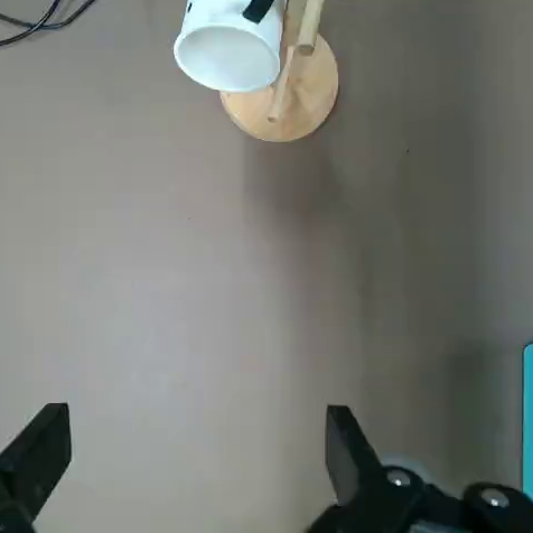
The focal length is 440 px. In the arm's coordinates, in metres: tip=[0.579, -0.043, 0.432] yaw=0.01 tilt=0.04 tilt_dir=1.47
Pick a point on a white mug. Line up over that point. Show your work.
White mug: at (227, 41)
Going straight down, the gripper lands at: (221, 280)
Gap right in the image: about 0.009 m
Gap up in the image: about 0.221 m
Image right, in the arm's axes = (cos(yaw), sin(yaw)) = (cos(0.01), sin(0.01)) = (1.000, 0.010)
Image up, in the arm's axes = (-sin(yaw), cos(yaw)) = (-0.010, 1.000)
Move = gap right * image right + gap up * image up = 0.009 * (1.000, 0.010) + 0.221 * (-0.010, 1.000) = (0.007, 0.221) m
Target = tip + move = (0.579, -0.043) + (0.007, 0.221) = (0.586, 0.178) m
Length of the move = sqrt(0.007^2 + 0.221^2) = 0.221 m
Already lined up (within 0.02 m)? 0.221 >= 0.02, so no
